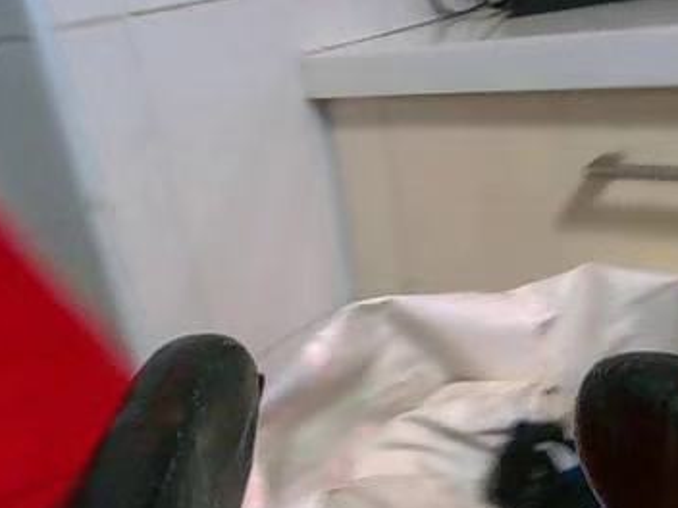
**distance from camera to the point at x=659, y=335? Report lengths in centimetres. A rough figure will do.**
It's about 47 centimetres away.

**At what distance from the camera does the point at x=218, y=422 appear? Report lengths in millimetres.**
The point at x=218, y=422 sits about 82 millimetres away.

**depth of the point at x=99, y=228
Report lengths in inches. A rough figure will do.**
Depth: 20 inches.

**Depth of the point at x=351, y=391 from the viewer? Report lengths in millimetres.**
It's 444 millimetres away.

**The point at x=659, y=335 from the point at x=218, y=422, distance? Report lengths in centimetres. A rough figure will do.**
Estimated: 44 centimetres.

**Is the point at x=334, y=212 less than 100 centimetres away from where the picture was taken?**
yep

